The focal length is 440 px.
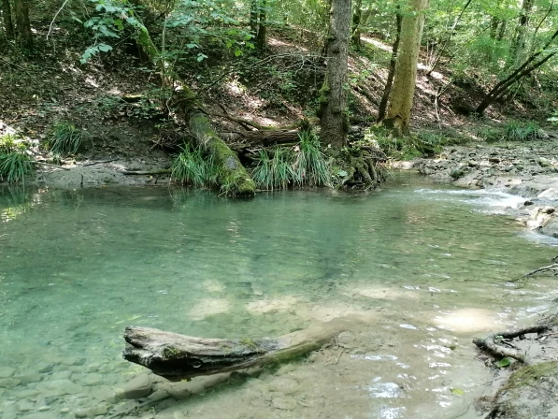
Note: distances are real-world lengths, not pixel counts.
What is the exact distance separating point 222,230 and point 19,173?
5.79m

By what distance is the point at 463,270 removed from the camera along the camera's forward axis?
4.55 metres

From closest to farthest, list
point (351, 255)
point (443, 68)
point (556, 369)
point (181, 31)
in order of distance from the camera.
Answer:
point (556, 369) → point (351, 255) → point (181, 31) → point (443, 68)

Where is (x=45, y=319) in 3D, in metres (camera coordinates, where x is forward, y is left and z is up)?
(3.71, 1.91, -0.90)

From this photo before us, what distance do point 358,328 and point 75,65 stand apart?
481 inches

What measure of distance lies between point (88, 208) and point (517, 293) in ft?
22.0

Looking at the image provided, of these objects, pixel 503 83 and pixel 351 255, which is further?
pixel 503 83

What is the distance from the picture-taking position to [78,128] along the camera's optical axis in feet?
35.9

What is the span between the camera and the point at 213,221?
22.8ft

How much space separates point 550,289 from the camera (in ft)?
13.0

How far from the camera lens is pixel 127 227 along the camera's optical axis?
6511 mm

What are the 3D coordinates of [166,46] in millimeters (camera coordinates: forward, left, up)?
(13079, 3346, 4889)

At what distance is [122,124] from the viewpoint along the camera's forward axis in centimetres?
1156

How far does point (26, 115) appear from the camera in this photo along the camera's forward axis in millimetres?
10908

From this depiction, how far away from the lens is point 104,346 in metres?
3.28

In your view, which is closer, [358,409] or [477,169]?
[358,409]

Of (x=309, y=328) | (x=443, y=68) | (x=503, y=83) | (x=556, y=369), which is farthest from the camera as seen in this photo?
(x=443, y=68)

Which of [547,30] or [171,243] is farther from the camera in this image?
[547,30]

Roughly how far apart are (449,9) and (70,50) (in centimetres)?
1290

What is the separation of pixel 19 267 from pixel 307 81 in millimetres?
12082

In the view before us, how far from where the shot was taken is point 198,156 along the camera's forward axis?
9.91 m

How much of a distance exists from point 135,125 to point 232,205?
508 centimetres

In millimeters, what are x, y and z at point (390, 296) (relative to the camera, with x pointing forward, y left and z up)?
(4010, -1032, -799)
